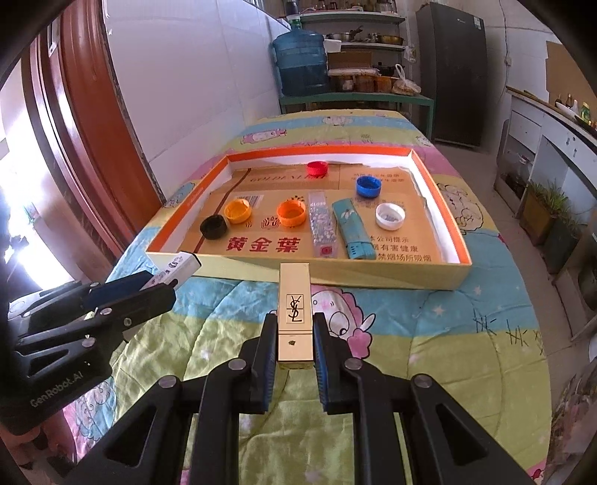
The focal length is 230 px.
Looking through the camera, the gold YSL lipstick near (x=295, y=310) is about 116 mm away.
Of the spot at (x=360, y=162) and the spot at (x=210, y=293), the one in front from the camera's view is the spot at (x=210, y=293).
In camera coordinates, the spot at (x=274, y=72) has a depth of 871 mm.
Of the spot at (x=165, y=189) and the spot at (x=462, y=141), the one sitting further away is the spot at (x=462, y=141).
